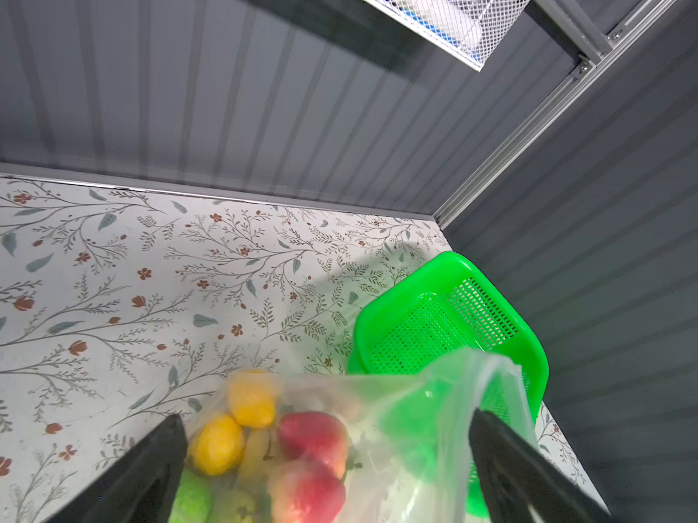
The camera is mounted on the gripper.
real distance the surface at (x=652, y=172) to the surface at (x=469, y=79) ... 364 millimetres.
camera-to-surface at (x=64, y=83) distance ... 342 millimetres.
distance the surface at (x=64, y=83) to the surface at (x=31, y=107) ... 56 millimetres.
farther from viewpoint the surface at (x=1, y=460) vs the surface at (x=469, y=79) ... The surface at (x=469, y=79).
the surface at (x=652, y=172) z distance from camera ... 571 millimetres.
the surface at (x=1, y=460) to the surface at (x=438, y=302) dist ... 648 millimetres.
